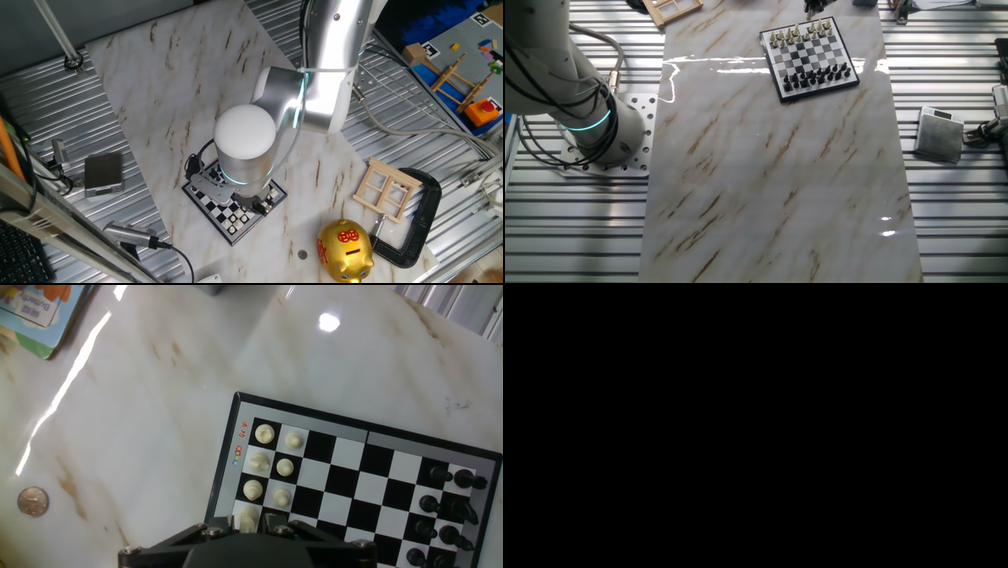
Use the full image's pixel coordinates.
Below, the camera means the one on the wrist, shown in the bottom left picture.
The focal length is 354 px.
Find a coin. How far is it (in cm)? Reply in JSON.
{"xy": [32, 498], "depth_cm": 29.4}
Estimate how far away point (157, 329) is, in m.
0.29
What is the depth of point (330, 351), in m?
0.30
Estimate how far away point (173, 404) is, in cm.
29.5
